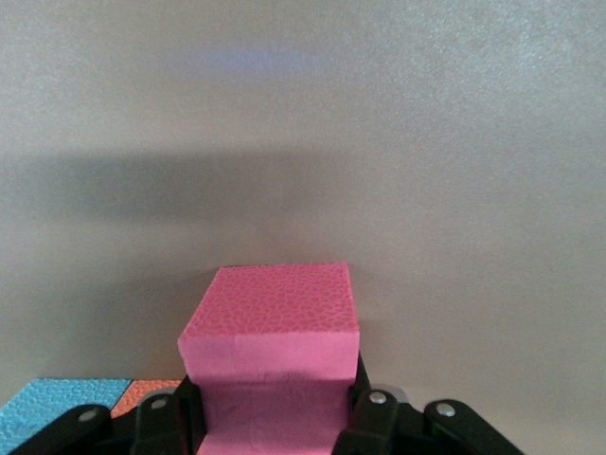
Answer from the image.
Which of point [139, 136] or the red block located at [272, 322] is the shorter distance from the camera? Return JSON. Answer: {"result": "red block located at [272, 322]"}
What distance is there between point [468, 274] and point [546, 352]? Answer in millimetres. Return JSON. Answer: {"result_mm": 59}
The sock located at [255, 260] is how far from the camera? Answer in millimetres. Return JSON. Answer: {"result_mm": null}
Give the depth of point [508, 396] relative to the camera. Answer in millimetres. Return JSON. Answer: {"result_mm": 186}
